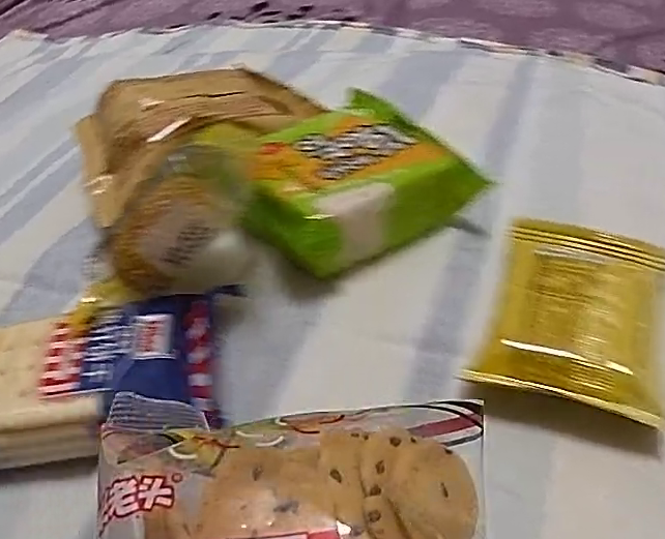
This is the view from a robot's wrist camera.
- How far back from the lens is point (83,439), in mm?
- Around 148 millimeters.
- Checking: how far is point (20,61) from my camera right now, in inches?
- 25.5 inches or so.
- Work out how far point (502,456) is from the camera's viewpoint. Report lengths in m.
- 0.145 meters.
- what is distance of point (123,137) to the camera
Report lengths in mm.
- Looks like 228 millimeters.
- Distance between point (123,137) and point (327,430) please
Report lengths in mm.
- That's roughly 167 millimeters.
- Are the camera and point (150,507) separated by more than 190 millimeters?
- No.
